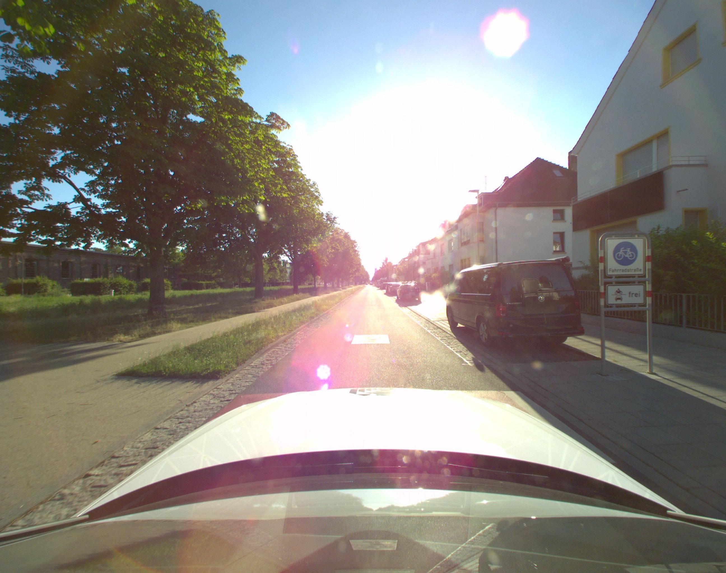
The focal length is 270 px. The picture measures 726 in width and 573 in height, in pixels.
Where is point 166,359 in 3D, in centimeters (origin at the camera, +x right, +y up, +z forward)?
(-397, -146, 535)

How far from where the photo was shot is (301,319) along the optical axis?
36.4 ft

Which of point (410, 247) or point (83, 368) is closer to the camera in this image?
point (83, 368)

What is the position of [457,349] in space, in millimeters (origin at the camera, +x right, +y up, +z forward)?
(2083, -1476, 6307)

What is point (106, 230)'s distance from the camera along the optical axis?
944 cm

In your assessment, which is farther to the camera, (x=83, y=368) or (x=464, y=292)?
(x=464, y=292)

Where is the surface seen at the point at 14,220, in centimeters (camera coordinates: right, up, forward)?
(-988, 178, 760)

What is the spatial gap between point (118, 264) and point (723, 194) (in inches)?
2750

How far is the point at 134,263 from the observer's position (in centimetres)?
5310

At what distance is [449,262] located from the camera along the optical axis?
33778 millimetres

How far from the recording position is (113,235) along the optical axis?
9715 mm

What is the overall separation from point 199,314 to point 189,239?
10.9 feet

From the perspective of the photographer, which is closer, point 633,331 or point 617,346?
point 617,346

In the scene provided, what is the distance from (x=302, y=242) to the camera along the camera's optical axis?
23153 mm

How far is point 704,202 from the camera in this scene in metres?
7.97

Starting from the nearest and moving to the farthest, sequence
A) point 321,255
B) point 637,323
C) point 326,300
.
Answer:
1. point 637,323
2. point 326,300
3. point 321,255

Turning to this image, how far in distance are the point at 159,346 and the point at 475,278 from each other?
815 centimetres

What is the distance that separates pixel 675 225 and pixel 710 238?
3705 mm

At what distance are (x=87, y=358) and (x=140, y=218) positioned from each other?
6.10m

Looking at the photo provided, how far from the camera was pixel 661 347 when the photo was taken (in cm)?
559

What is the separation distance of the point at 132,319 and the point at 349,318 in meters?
7.95

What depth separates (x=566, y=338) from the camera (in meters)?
6.24

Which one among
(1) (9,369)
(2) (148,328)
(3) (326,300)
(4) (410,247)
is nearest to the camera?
(1) (9,369)
